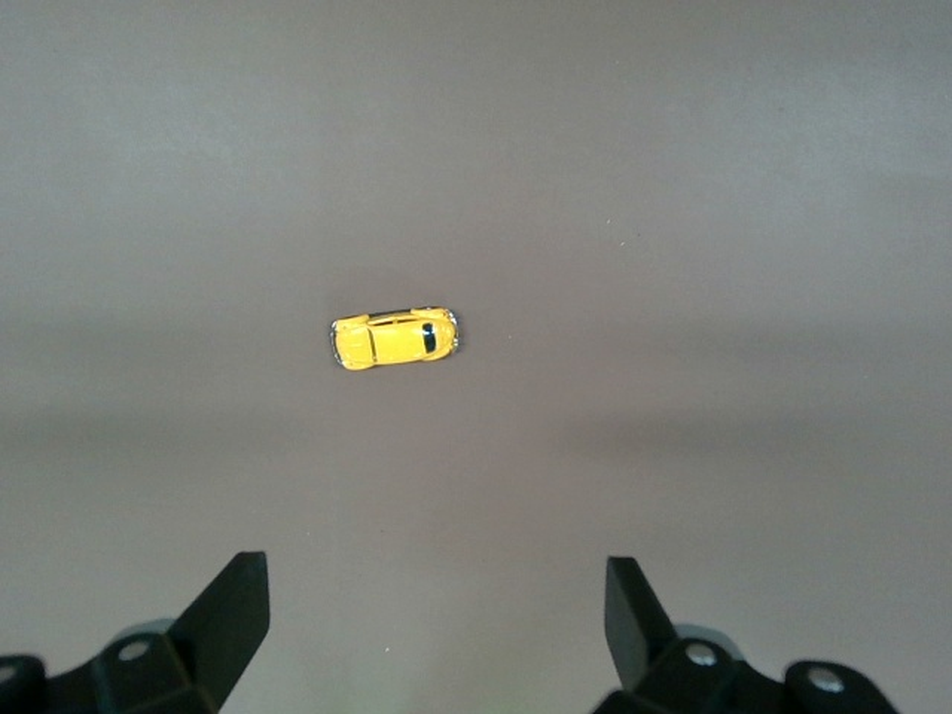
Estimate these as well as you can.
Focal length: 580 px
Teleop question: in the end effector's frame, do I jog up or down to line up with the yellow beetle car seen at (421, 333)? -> Up
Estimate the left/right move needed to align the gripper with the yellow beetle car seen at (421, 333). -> Left by 3.5 centimeters
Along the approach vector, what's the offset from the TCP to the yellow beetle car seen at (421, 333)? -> About 33.2 centimeters
